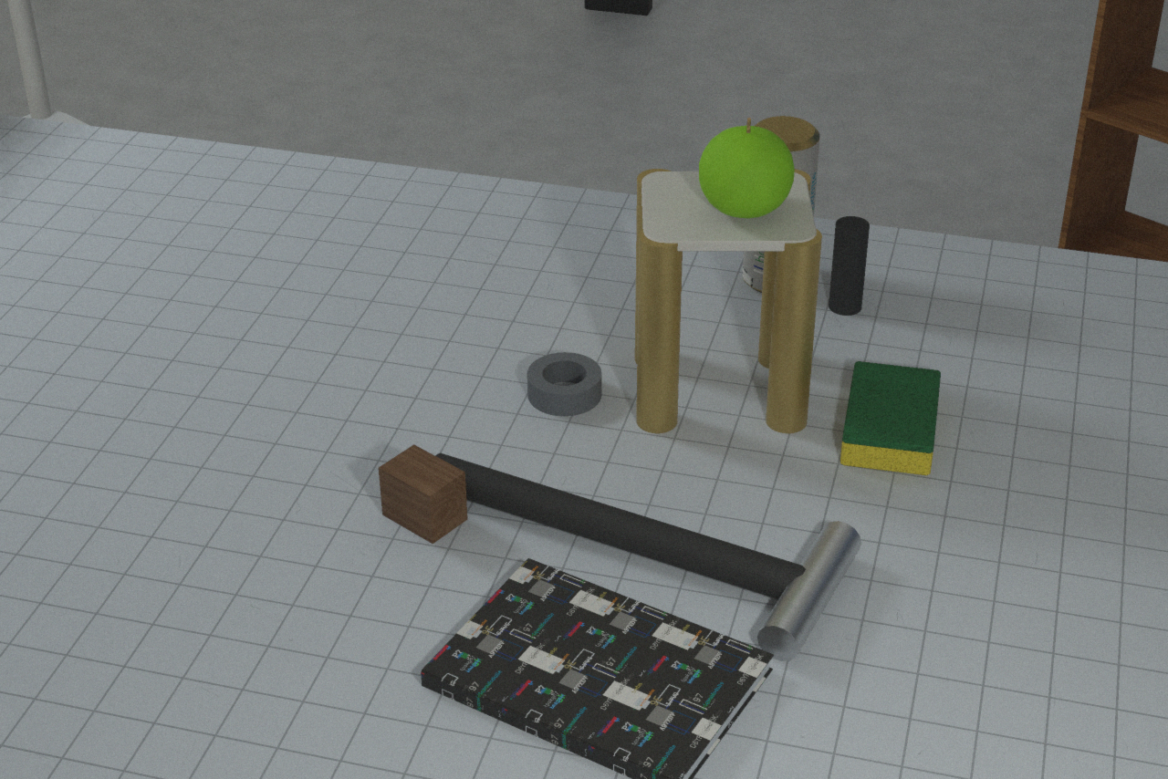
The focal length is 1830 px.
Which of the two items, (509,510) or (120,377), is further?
(120,377)

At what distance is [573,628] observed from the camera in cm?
111.2

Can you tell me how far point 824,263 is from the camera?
4.866 ft

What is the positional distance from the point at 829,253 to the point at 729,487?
0.325 meters

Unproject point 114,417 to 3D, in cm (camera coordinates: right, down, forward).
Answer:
(-33.7, 2.0, 131.5)

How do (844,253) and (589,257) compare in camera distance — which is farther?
(589,257)

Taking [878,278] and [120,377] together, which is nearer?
[120,377]

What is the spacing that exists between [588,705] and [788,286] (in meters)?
0.331

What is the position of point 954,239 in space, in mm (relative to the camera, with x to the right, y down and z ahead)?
(306, -124, 1513)

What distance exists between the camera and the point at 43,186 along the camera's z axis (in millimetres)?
1595

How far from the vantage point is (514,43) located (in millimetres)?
3717

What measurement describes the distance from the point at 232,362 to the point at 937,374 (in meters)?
0.520

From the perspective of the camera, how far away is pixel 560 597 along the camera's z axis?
3.725ft

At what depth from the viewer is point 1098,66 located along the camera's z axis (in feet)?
7.877

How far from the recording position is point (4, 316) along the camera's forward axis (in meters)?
1.424

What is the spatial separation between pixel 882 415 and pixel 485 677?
35.9 centimetres

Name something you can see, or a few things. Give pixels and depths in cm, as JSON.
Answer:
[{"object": "block", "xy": [422, 493], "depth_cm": 117.8}, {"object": "cylinder", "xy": [849, 265], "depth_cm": 139.3}]

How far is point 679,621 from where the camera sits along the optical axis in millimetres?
1117
